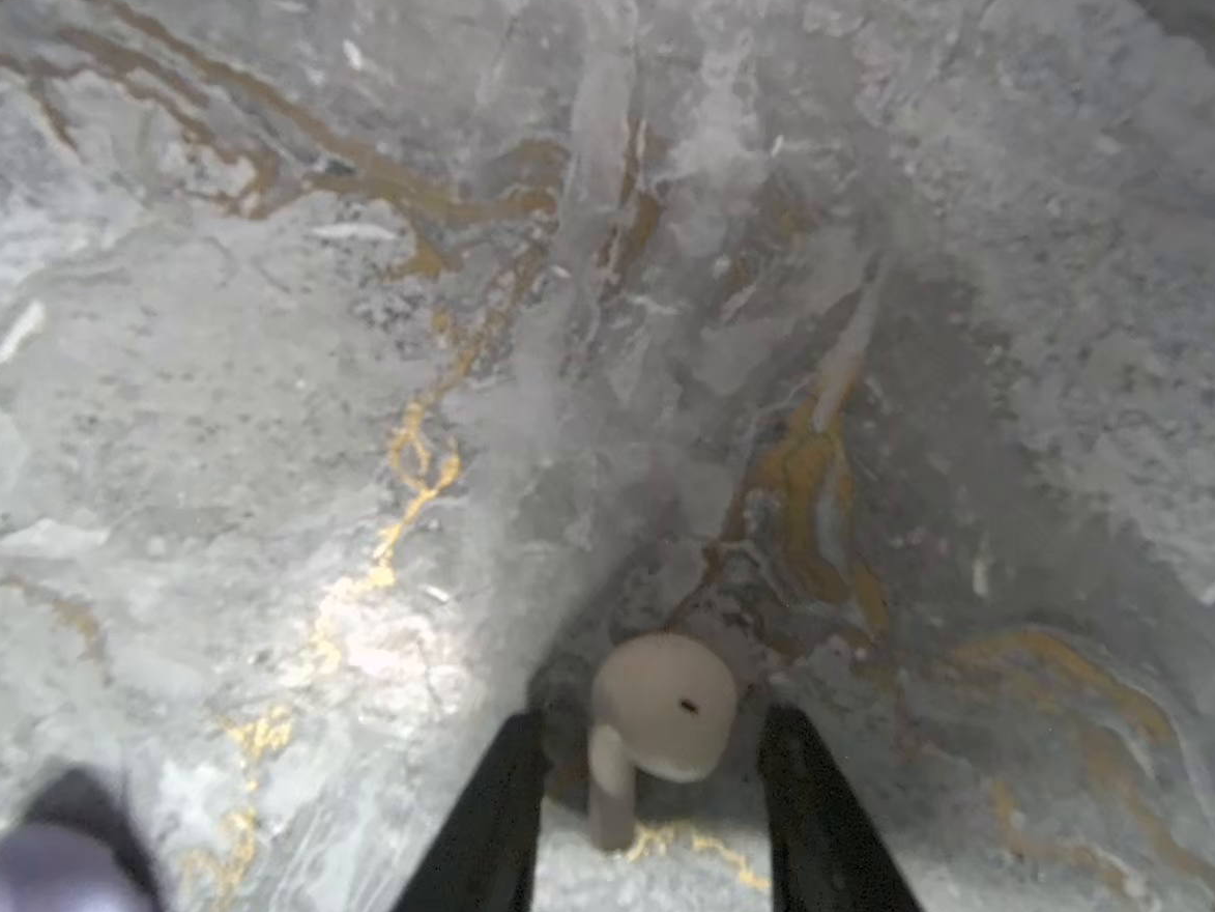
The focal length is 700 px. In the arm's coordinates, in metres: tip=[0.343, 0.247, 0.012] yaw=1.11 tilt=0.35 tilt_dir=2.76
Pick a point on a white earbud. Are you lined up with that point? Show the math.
White earbud: pixel (665, 706)
Where the gripper would land: (646, 755)
Gap right in the image ≈ 0.003 m
Gap up in the image ≈ 0.009 m
Image right, in the arm's axes = (cos(yaw), sin(yaw)) = (cos(1.11), sin(1.11)) = (0.445, 0.896)
Image up, in the arm's axes = (-sin(yaw), cos(yaw)) = (-0.896, 0.445)
Move = gap right × image right + gap up × image up = 0.003 × (0.445, 0.896) + 0.009 × (-0.896, 0.445) = (-0.007, 0.007) m
Goal = tip + move = (0.343, 0.247) + (-0.007, 0.007) = (0.336, 0.254) m
Distance to move = √((-0.007)² + 0.007²) = 0.010 m
Lined up (within 0.02 m)? 0.010 < 0.02, so yes
